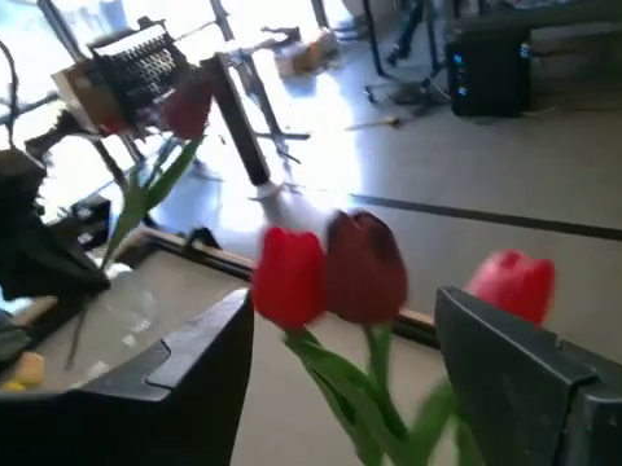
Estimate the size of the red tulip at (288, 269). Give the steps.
Physical size ≈ 3.6 cm
Edge pixels: (288, 232), (288, 329)
Apparent size = 329 - 232 = 97 px
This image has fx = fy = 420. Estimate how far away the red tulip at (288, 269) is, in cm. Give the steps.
Depth = focal length · physical size / apparent size = 420 · 3.6 / 97 = 15.6 cm
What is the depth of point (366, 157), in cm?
286.5
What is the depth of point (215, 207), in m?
2.91
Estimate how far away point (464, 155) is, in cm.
251.1
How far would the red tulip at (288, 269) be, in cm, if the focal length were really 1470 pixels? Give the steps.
Depth = focal length · physical size / apparent size = 1470 · 3.6 / 97 = 54.6 cm
